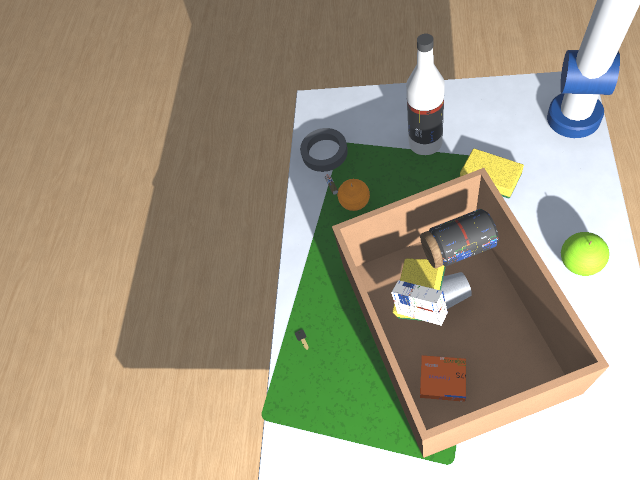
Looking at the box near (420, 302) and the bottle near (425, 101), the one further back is the bottle.
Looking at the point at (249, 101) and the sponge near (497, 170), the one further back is the point at (249, 101).
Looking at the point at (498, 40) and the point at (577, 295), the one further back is the point at (498, 40).
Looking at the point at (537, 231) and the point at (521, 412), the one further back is the point at (537, 231).
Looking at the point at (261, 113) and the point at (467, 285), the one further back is the point at (261, 113).
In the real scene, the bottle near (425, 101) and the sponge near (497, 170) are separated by 22 cm, point to point.
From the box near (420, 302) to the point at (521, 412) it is 24 cm.
